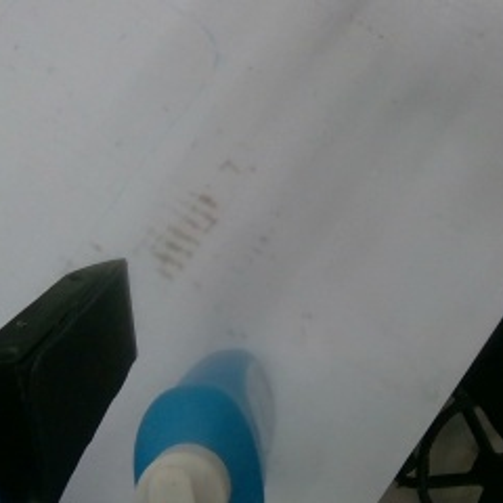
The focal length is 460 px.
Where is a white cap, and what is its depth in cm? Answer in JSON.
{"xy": [187, 476], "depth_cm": 15.2}
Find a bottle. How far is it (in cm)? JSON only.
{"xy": [204, 428], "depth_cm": 17.6}
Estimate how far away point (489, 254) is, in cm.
35.3
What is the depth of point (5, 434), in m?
0.063
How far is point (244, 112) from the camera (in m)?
0.370
